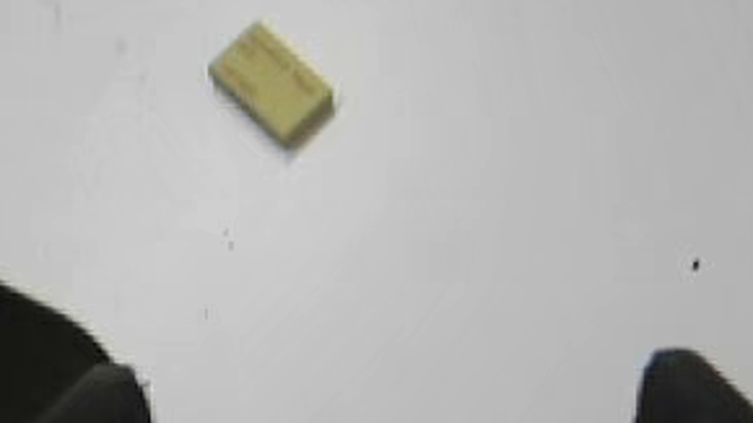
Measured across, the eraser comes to two centimetres.
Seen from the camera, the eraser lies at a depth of thirty-seven centimetres.
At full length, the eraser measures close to four centimetres.
